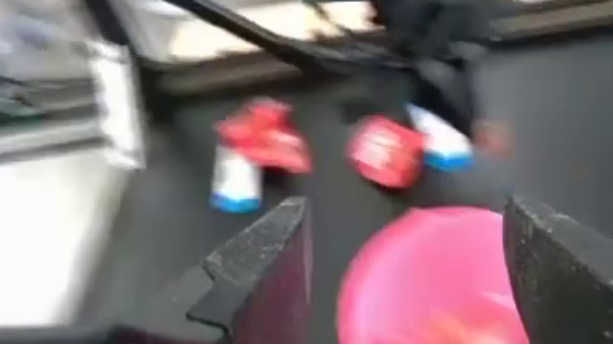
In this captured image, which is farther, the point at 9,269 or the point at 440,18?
the point at 9,269

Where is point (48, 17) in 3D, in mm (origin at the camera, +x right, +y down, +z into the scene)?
(-1294, -787, 2770)

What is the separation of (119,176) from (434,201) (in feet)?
1.20

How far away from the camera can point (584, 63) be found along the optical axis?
58.3cm

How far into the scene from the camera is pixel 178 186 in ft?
2.01

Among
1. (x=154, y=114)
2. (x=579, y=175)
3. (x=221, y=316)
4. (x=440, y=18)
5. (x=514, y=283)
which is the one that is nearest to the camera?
(x=221, y=316)

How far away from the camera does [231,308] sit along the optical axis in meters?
0.07

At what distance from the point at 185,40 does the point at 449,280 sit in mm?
574

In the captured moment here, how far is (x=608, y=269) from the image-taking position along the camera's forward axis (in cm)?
7.2

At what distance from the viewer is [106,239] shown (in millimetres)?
587

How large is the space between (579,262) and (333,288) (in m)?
0.41

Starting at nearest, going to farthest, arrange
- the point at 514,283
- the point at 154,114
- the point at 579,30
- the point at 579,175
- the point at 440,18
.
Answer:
the point at 514,283
the point at 440,18
the point at 579,175
the point at 579,30
the point at 154,114

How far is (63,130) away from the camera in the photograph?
73.6cm

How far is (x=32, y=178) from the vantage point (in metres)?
0.69

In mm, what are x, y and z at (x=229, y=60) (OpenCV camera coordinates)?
(-102, -153, 732)

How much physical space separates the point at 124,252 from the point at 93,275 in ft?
0.12

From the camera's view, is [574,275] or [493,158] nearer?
[574,275]

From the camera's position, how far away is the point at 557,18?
62.3 centimetres

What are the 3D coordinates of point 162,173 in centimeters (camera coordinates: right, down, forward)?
(-16.4, 0.0, 63.4)

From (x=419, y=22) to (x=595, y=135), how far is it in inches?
9.67

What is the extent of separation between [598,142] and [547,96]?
0.269 feet

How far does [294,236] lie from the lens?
91 millimetres
